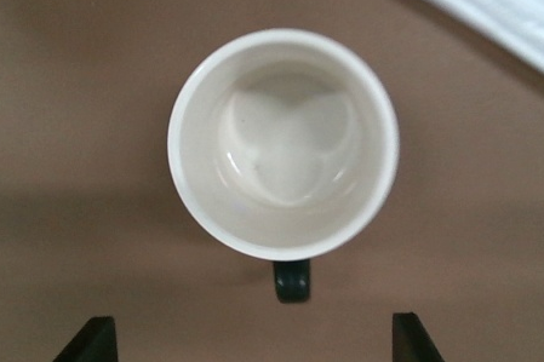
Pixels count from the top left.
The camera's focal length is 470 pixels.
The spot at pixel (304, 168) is 2.0 centimetres above the table.
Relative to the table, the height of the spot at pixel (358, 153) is 2.7 centimetres.
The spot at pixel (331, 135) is 2.1 centimetres above the table.
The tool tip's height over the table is 11.9 centimetres.
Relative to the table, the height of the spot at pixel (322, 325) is 0.0 centimetres.
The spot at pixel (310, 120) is 2.1 centimetres above the table.
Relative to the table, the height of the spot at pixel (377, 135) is 4.2 centimetres.
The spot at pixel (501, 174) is 0.0 centimetres above the table.
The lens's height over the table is 28.0 centimetres.
